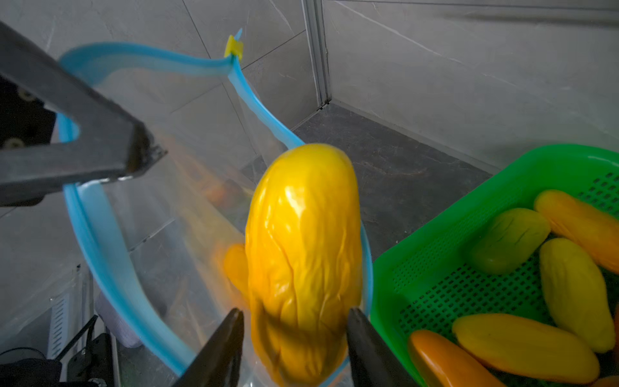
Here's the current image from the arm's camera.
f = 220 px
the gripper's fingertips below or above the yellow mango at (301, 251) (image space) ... below
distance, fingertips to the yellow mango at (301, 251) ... 3 cm
